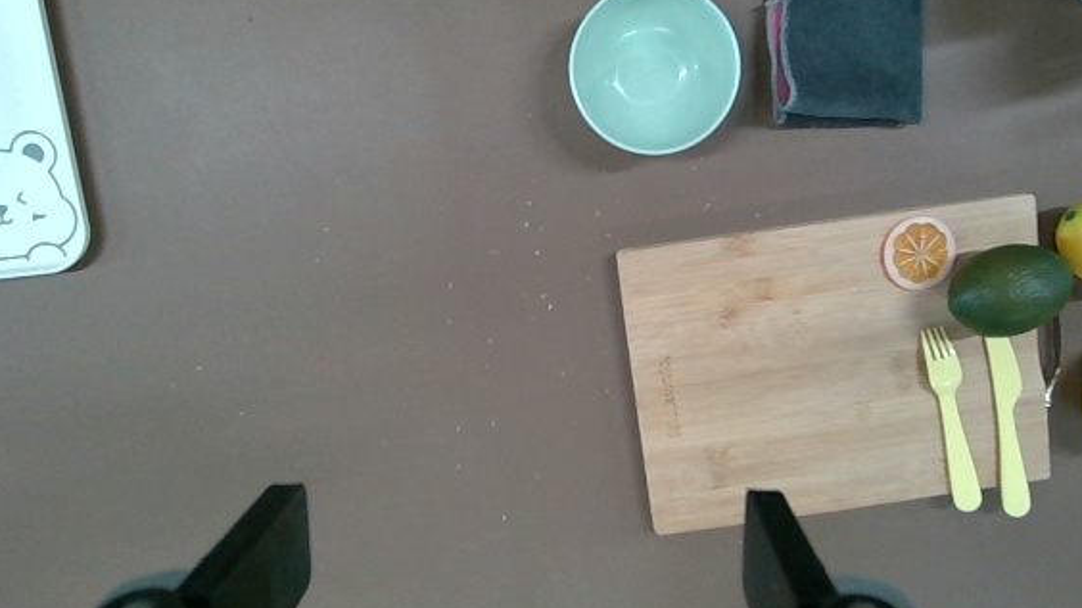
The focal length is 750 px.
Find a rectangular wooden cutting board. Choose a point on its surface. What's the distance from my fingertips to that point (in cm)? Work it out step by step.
Where the fingertips would meet: pixel (533, 507), depth ≈ 16.4 cm
Rectangular wooden cutting board: pixel (776, 357), depth ≈ 58.9 cm
Ahead = object depth − fingertip depth = 58.9 − 16.4 = 42.5 cm
Right of the fingertips ≈ 16.5 cm
Down from the fingertips ≈ 3.6 cm
Total distance = √(ahead² + right² + down²) = √(42.5² + 16.5² + 3.6²) = 45.7 cm
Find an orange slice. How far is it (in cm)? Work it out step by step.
Location: (919, 248)
Edges: (917, 217), (917, 290)
Span in the image = 290 − 217 = 73 px
Actual span ≈ 5.7 cm
Depth = focal length × actual span / span in the image = 750 × 5.7 / 73 = 58.6 cm
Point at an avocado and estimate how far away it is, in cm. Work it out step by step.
Location: (1013, 286)
Edges: (996, 248), (1023, 330)
Span in the image = √((1023 − 996)² + (330 − 248)²) = 86 px
Actual span ≈ 6.2 cm
Depth = focal length × actual span / span in the image = 750 × 6.2 / 86 = 54.1 cm
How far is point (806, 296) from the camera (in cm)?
58.3
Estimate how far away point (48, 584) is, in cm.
61.9
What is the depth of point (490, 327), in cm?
59.6
